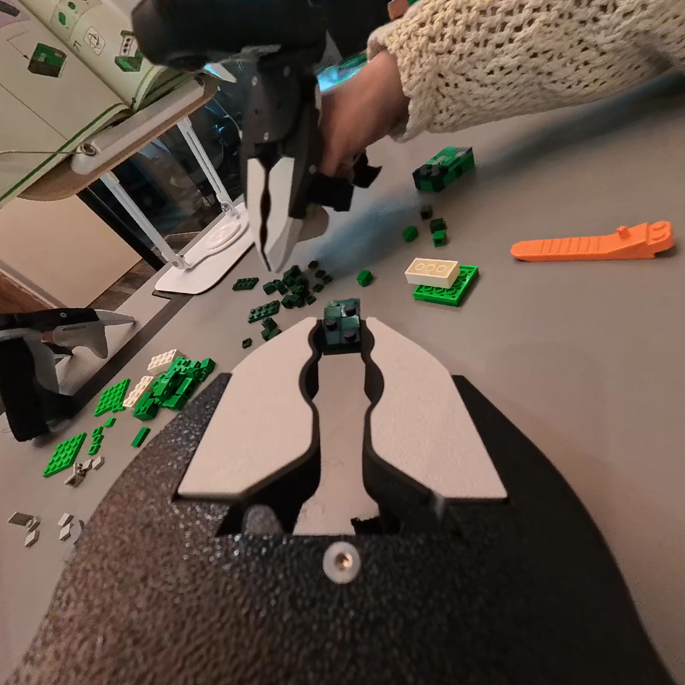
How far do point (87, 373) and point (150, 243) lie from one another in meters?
3.798

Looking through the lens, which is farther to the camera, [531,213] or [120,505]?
[531,213]

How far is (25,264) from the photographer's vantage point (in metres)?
2.753

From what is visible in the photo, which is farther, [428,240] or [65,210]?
[65,210]

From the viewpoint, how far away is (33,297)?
1.816m

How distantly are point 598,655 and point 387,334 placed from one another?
8.6 centimetres

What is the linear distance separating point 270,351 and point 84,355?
0.463 metres

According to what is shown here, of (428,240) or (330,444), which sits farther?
(428,240)

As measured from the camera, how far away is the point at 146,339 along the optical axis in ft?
1.238

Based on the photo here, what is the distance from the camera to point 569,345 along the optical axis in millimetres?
157

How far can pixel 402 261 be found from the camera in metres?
0.260

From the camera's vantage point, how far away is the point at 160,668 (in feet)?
0.128

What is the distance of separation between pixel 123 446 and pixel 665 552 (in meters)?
0.326

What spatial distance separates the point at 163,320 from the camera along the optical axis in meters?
0.393

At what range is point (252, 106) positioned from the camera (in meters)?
0.246

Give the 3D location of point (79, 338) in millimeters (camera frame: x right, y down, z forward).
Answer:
(-307, -5, 364)

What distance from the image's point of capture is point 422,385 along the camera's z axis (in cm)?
9.1

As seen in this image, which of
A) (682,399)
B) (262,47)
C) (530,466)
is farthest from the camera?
(262,47)

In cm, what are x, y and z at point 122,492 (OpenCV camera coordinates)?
(-4.4, 3.0, 6.2)

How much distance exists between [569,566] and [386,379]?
5.4cm

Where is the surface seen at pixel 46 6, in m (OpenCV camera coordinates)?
(-0.275, -0.312, 0.291)

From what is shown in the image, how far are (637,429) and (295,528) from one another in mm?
155

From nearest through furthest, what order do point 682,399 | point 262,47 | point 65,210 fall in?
point 682,399, point 262,47, point 65,210
